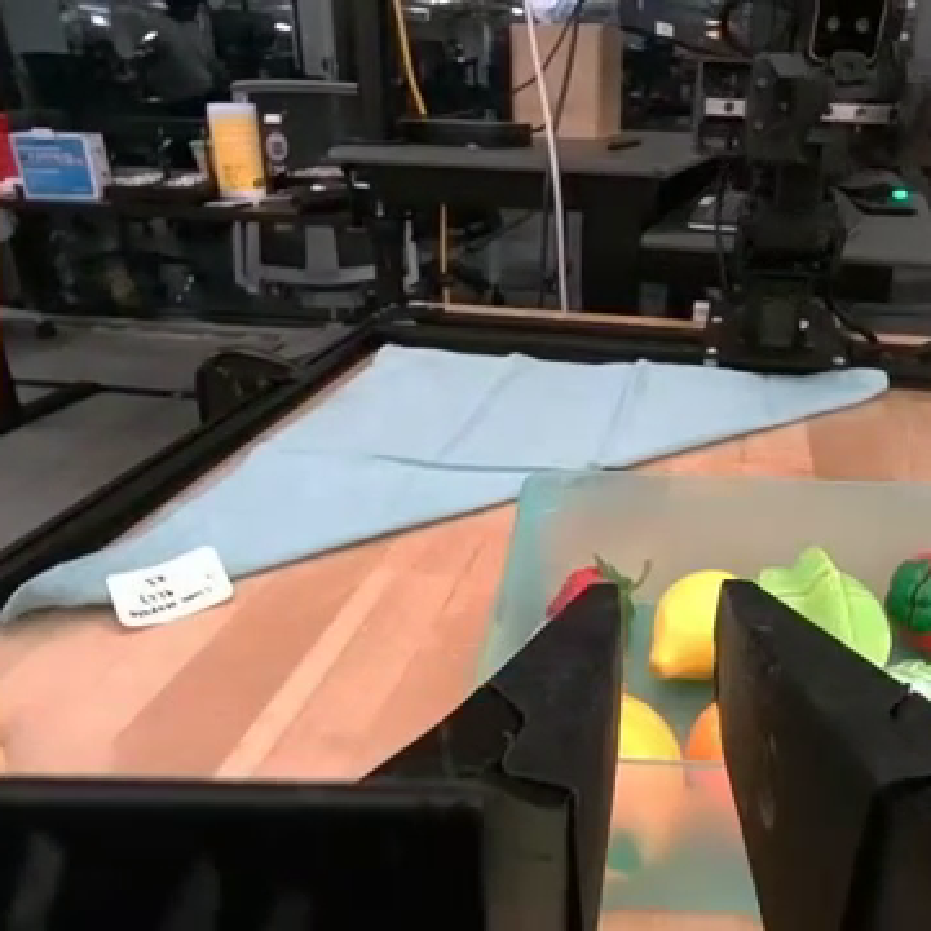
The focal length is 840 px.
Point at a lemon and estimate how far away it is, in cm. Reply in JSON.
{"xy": [681, 637], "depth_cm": 33.6}
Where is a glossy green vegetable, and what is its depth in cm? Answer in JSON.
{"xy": [831, 598], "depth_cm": 34.7}
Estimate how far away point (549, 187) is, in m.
1.028
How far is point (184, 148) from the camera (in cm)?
230.3
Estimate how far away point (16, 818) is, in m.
0.035
